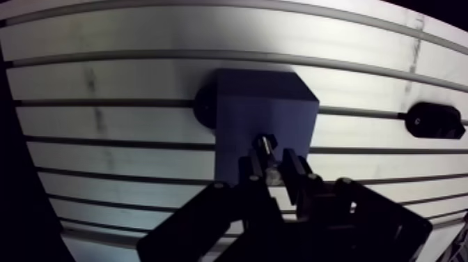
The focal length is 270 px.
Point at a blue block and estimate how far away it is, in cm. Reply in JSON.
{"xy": [261, 111], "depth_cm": 18.8}
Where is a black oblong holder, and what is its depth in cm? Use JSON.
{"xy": [435, 120], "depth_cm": 25.0}
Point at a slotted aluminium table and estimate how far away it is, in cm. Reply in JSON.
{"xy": [125, 77], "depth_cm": 24.6}
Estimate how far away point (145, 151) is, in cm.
29.0
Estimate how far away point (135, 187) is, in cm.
31.6
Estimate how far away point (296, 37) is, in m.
0.23
